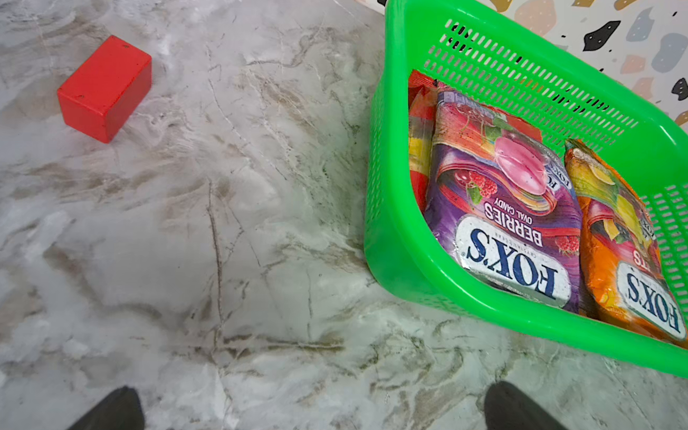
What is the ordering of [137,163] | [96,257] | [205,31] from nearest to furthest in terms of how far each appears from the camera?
[96,257], [137,163], [205,31]

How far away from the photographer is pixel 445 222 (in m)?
0.215

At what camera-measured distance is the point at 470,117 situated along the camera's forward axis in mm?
254

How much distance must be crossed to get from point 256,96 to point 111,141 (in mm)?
114

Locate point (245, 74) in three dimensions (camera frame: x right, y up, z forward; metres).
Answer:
(-0.085, 0.111, 0.290)

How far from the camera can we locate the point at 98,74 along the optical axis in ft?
0.659

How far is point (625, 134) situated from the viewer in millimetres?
394

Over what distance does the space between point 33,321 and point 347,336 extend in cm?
17.4

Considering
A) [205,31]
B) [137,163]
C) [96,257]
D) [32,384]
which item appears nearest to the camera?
[32,384]

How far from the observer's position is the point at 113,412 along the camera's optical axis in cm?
8.0

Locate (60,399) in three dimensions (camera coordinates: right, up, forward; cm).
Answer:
(-13.4, -8.1, 15.8)

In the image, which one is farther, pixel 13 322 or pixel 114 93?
pixel 114 93

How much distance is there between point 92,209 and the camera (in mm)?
196

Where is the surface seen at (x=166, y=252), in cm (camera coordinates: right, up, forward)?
(-10.7, -2.1, 20.7)

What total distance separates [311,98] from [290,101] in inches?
0.86

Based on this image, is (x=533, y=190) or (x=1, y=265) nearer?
(x=1, y=265)

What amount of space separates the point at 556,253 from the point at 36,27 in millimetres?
380

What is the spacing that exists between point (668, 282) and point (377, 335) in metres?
0.306

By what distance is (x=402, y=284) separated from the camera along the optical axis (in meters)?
0.233

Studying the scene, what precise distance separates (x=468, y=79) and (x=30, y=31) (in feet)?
1.149

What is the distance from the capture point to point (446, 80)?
0.341m

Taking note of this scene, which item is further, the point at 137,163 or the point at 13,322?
the point at 137,163

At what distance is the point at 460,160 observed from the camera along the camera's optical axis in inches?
9.19
